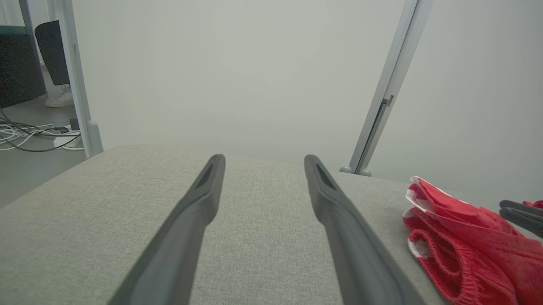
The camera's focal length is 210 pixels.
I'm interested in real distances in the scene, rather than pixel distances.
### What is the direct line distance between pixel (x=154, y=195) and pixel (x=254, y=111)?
distance from pixel (x=154, y=195) to pixel (x=254, y=111) is roughly 459 millimeters

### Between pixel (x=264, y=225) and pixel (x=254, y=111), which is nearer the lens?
Pixel (x=254, y=111) and pixel (x=264, y=225) differ in depth, and the closer of them is pixel (x=264, y=225).

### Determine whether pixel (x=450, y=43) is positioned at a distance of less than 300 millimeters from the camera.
no

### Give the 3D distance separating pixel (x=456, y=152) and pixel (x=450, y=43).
The distance of pixel (x=456, y=152) from pixel (x=450, y=43) is about 352 millimeters.

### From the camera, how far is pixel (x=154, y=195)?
The z-distance from the camera to pixel (x=154, y=195) is 294 millimeters.

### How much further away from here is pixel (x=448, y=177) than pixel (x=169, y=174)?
The depth gap between pixel (x=169, y=174) and the farther pixel (x=448, y=177) is 373 millimeters.

